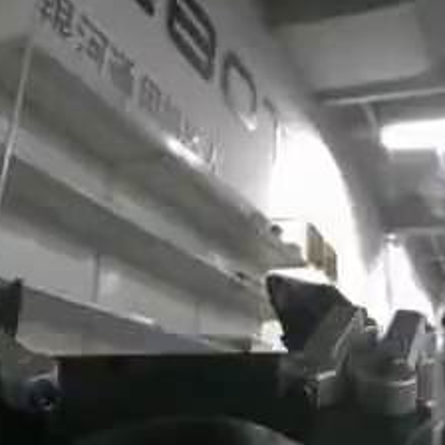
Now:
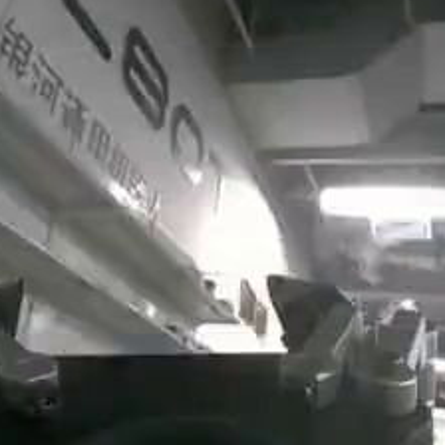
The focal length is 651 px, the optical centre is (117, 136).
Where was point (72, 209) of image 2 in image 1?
[130, 165]
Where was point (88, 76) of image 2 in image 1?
[132, 32]
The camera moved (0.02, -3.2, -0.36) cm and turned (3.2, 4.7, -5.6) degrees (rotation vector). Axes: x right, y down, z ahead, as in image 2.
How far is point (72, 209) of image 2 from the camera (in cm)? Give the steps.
In image 1: (130, 165)
Lens distortion: small
Corrected for the turn = (130, 165) rotated by (-3.2, -4.7, 5.6) degrees = (72, 200)
Parallax in y = 200 - 209 = -9 px, too small to triangulate
Depth ≈ 205.3 cm
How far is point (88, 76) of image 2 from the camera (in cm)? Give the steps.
In image 1: (132, 32)
Lens distortion: small
Corrected for the turn = (132, 32) rotated by (-3.2, -4.7, 5.6) degrees = (87, 68)
Parallax in y = 68 - 76 = -8 px, too small to triangulate
Depth ≈ 238.7 cm
